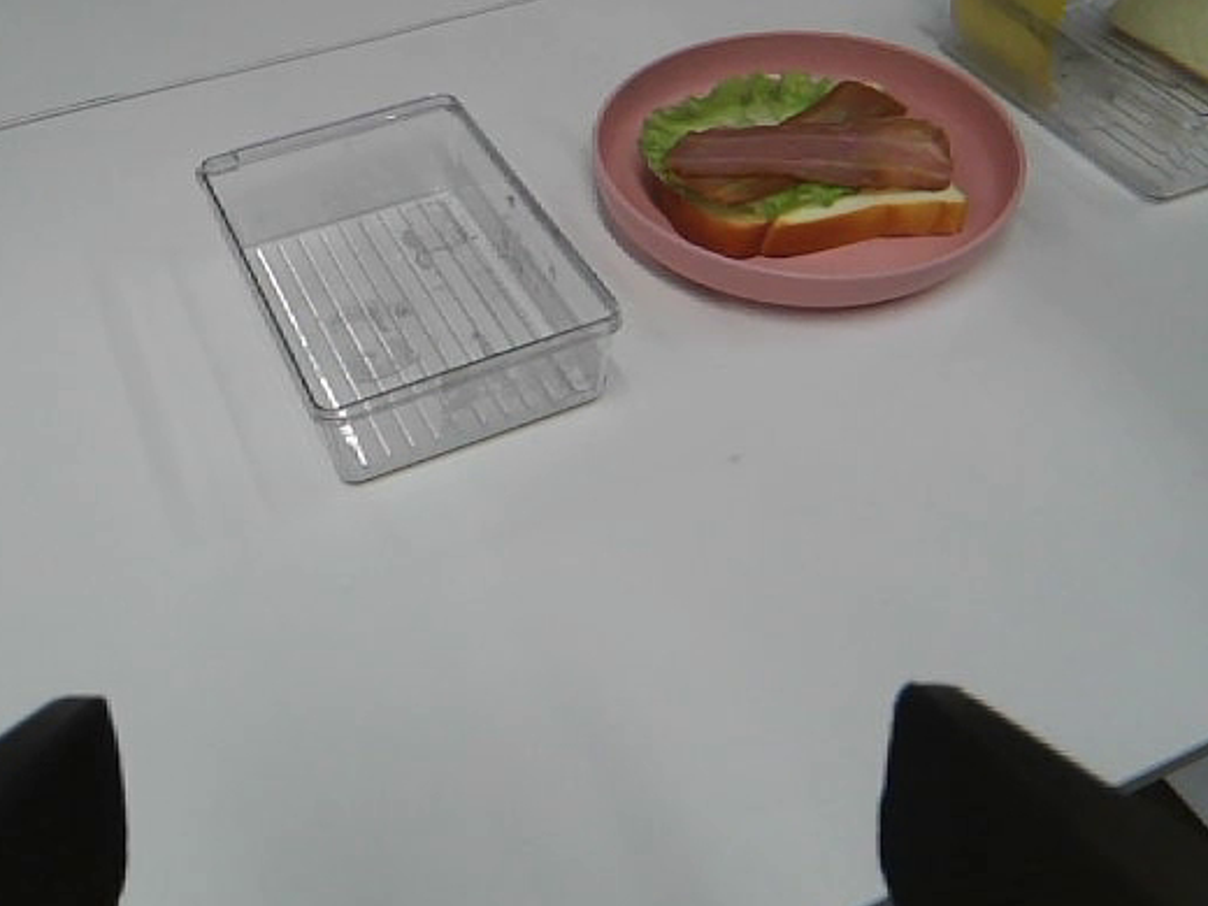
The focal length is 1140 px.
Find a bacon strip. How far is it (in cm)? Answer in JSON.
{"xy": [867, 149], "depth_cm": 55.4}
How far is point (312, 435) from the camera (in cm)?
49.7
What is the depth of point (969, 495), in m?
0.461
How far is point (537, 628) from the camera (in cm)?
42.7
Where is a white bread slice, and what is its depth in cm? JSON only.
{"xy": [863, 217], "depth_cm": 55.0}
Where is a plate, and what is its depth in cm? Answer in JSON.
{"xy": [872, 270], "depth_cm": 54.7}
